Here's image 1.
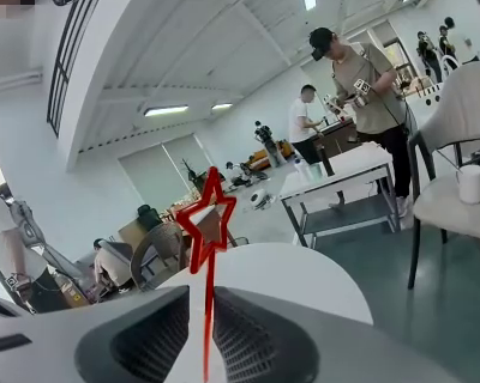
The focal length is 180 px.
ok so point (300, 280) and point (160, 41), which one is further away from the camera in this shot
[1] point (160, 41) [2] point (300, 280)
[1]
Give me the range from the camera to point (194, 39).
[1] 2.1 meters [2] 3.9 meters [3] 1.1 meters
[1]
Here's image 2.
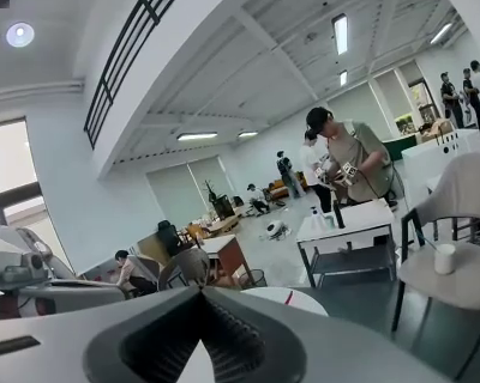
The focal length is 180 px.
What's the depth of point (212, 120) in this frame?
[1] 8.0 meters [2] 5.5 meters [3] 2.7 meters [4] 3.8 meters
[4]
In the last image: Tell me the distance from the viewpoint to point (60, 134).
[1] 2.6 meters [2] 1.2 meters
[1]
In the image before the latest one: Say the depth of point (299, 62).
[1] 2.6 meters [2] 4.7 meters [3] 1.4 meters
[2]
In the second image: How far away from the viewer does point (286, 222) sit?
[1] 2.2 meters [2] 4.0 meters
[2]
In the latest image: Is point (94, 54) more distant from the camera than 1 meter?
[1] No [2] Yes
[2]
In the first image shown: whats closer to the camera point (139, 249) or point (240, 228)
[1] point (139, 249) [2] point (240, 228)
[1]
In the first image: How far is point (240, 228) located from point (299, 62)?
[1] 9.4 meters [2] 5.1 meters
[2]
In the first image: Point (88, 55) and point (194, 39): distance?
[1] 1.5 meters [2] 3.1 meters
[1]
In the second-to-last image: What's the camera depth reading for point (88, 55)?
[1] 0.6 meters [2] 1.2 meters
[2]
